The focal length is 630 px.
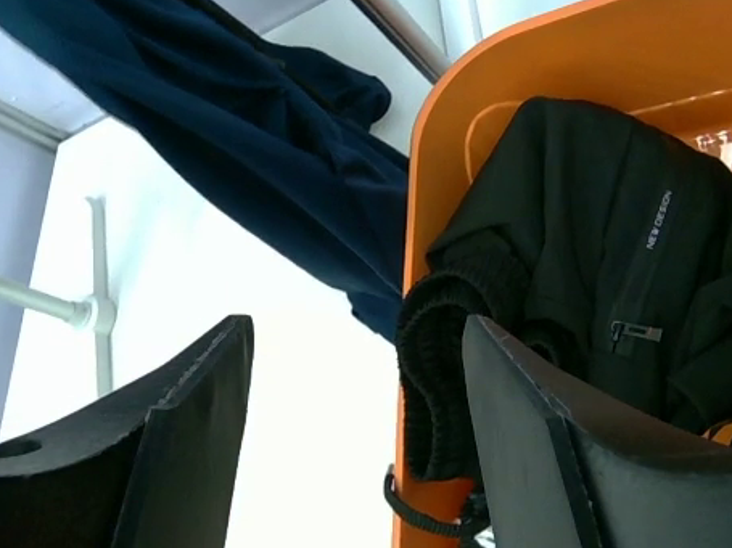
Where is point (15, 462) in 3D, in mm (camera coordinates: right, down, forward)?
(-37, 20, 66)

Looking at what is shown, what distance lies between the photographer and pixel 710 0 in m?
0.324

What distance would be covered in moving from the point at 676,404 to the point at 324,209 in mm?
216

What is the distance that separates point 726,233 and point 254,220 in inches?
10.03

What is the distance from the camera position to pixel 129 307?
2.483ft

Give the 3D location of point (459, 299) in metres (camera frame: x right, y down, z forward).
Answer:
(0.044, 0.012, 0.301)

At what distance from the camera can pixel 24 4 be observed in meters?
0.306

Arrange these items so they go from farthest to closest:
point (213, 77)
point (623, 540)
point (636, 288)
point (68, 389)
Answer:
point (68, 389), point (213, 77), point (636, 288), point (623, 540)

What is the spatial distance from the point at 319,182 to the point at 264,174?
0.040 m

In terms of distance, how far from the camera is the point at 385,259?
1.318 ft

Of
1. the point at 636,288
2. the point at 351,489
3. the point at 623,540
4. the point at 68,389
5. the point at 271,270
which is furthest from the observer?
the point at 68,389

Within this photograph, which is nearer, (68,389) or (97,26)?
(97,26)

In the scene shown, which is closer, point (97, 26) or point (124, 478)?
point (124, 478)

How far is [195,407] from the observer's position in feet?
0.329

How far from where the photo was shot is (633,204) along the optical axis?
12.96 inches

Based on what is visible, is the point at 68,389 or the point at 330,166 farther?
the point at 68,389

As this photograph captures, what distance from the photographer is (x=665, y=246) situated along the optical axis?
32.2cm

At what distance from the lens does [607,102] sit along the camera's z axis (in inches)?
16.02

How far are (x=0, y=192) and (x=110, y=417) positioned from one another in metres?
1.002

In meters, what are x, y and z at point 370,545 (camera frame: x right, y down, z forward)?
(0.004, 0.209, 0.492)

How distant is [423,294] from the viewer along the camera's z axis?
12.47 inches

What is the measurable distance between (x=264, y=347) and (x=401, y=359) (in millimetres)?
322

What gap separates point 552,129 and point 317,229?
15.1 cm
